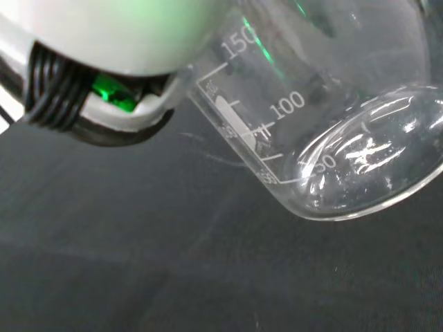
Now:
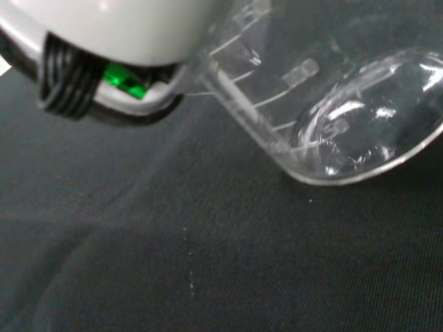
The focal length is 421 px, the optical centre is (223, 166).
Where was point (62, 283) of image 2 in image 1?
[152, 312]
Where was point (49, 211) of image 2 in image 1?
[126, 253]
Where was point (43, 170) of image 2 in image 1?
[110, 215]
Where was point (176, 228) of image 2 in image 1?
[239, 277]
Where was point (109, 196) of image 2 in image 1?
[178, 244]
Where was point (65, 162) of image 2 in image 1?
[130, 210]
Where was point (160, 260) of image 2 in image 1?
[230, 300]
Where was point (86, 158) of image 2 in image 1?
[149, 208]
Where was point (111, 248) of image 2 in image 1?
[188, 288]
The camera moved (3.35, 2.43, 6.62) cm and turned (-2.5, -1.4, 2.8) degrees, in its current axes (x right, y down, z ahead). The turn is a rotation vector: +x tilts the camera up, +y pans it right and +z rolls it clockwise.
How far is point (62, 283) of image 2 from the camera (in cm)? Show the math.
In image 1: (152, 312)
Lens distortion: small
Without the rotation = (152, 312) rotated by (2.5, 1.4, -2.8) degrees = (170, 294)
Shift in x = 170 - 62 = 108 px
Pixels from centre = 170 - 223 = -53 px
Depth = (focal length * move right - pixels from centre * move ahead) / shift = (421 * 3.35 - (-53) * 6.62) / 108 = (1410.35 - (-350.86)) / 108 = 1761.21 / 108 = 16.3 cm
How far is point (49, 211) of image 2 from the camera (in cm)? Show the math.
In image 1: (126, 253)
Lens distortion: small
Without the rotation = (126, 253) rotated by (2.5, 1.4, -2.8) degrees = (141, 238)
Shift in x = 141 - 49 = 92 px
Pixels from centre = 141 - 223 = -82 px
Depth = (focal length * move right - pixels from centre * move ahead) / shift = (421 * 3.35 - (-82) * 6.62) / 92 = (1410.35 - (-542.84)) / 92 = 1953.19 / 92 = 21.2 cm
